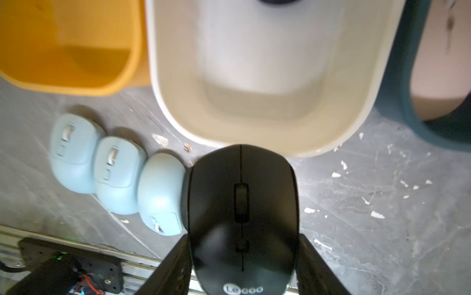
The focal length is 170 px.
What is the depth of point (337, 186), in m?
0.195
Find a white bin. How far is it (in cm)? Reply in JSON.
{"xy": [265, 76], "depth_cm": 17.2}
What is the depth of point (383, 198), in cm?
19.1
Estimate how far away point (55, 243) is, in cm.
28.2
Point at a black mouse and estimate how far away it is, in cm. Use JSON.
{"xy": [242, 226], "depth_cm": 7.0}
